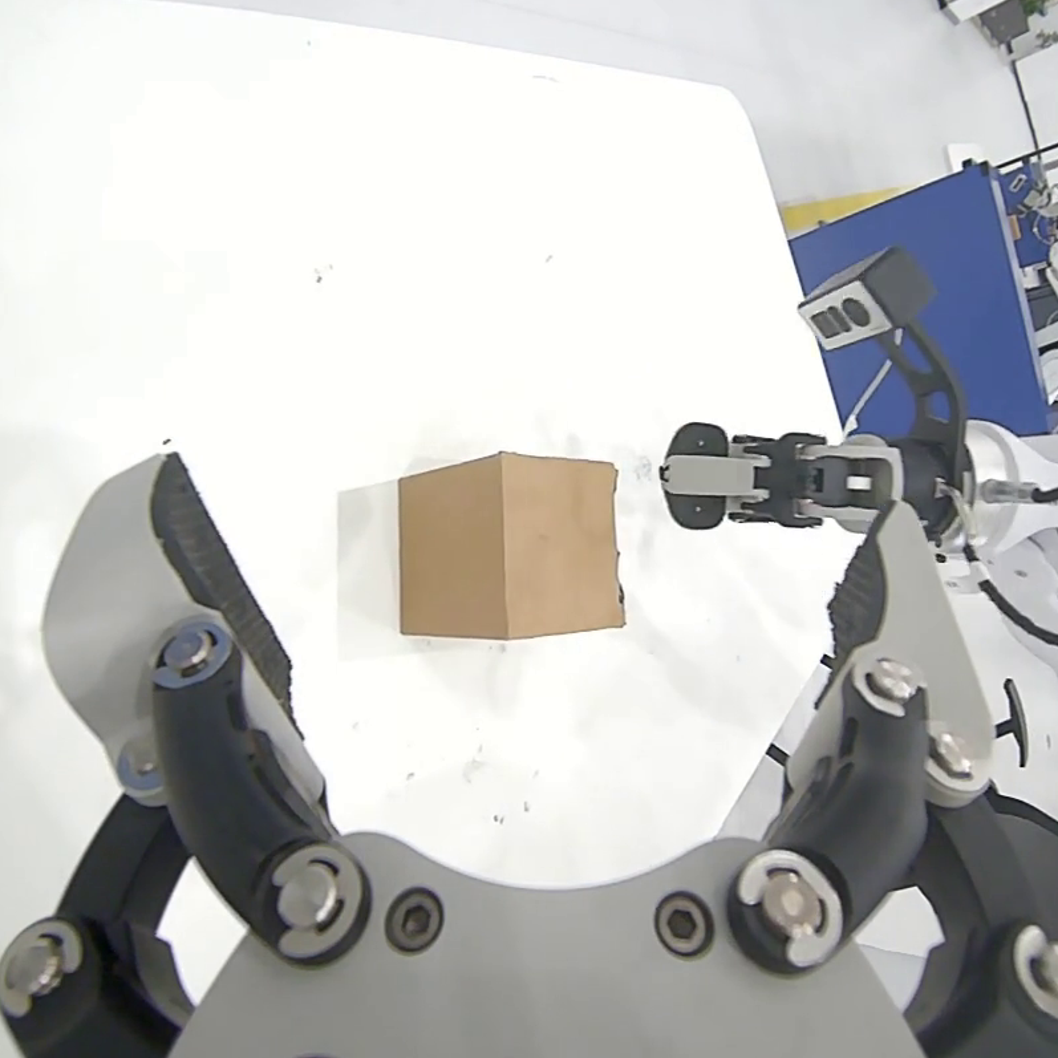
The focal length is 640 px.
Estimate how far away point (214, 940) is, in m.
0.24
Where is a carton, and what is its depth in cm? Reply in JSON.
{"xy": [507, 543], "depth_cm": 27.8}
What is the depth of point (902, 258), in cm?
30.5
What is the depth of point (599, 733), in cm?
40.9
